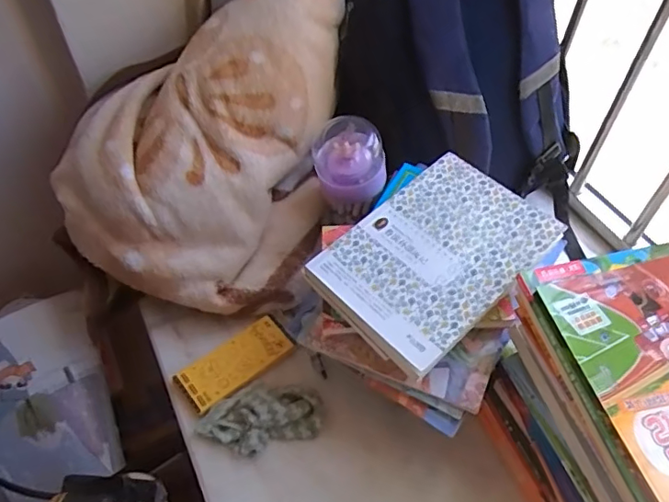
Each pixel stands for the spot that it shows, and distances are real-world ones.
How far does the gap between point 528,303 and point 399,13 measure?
0.381 meters

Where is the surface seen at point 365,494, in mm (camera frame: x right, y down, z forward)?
(34, 265, 581)

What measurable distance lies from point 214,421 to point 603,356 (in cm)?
40.4

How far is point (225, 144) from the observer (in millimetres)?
641

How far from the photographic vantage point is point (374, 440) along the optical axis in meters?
0.614

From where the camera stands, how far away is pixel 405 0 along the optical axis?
62.7cm

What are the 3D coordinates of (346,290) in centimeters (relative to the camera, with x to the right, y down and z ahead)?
(1.2, 3.9, 52.0)

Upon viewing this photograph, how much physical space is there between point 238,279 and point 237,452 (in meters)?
0.200

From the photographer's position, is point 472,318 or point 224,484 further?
point 224,484

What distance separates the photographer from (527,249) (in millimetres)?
523

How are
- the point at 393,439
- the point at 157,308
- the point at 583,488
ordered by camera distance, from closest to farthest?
the point at 583,488, the point at 393,439, the point at 157,308

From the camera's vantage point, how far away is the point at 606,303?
458 millimetres

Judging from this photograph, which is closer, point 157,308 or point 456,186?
point 456,186

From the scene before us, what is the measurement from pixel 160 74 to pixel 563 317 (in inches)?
21.53

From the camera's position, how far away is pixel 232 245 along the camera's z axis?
0.661 meters

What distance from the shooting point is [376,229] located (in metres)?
0.554

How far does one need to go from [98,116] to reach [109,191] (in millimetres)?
102

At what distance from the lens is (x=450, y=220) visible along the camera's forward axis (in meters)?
0.552

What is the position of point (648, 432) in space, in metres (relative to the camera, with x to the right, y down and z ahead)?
(0.233, 0.135, 0.390)

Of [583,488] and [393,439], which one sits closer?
[583,488]

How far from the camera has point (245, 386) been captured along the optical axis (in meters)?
0.632

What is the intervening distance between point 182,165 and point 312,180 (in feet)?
0.561

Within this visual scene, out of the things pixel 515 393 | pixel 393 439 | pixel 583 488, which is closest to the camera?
pixel 583 488
